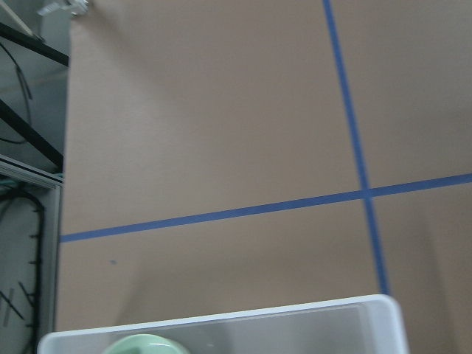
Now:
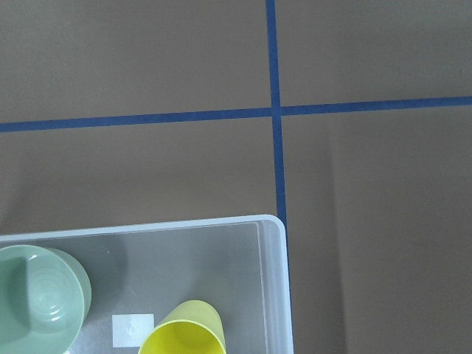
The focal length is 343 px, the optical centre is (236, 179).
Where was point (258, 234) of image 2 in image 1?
[364, 317]
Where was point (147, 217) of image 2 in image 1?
[251, 304]
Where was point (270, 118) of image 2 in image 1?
[361, 200]
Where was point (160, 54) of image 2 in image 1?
[253, 154]
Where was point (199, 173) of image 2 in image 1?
[297, 258]
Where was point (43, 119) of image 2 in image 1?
[157, 217]
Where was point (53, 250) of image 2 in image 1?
[167, 338]
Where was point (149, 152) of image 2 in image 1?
[249, 240]
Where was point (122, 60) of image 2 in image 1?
[222, 162]
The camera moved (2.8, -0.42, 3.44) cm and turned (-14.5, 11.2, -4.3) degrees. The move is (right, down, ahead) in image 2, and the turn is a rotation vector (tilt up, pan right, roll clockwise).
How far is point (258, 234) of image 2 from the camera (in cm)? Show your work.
Match in image 1: (364, 317)
Lens distortion: small
Corrected for the turn = (364, 317) rotated by (14.5, -11.2, 4.3) degrees = (280, 225)
Parallax in x = 280 − 258 = 22 px
Pixels from centre = 280 − 236 = 44 px
Depth = (focal length × move right − pixels from centre × move ahead) ÷ parallax = (343 × 2.8 − 44 × 3.44) ÷ 22 = (960.4 − 151.36) ÷ 22 = 809.04 ÷ 22 = 36.8 cm
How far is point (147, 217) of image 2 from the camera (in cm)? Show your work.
Match in image 1: (251, 304)
Lens distortion: small
Corrected for the turn = (251, 304) rotated by (14.5, -11.2, 4.3) degrees = (178, 211)
Parallax in x = 178 − 147 = 31 px
Pixels from centre = 178 − 236 = -58 px
Depth = (focal length × move right − pixels from centre × move ahead) ÷ parallax = (343 × 2.8 − (-58) × 3.44) ÷ 31 = (960.4 − (-199.52)) ÷ 31 = 1159.92 ÷ 31 = 37.4 cm
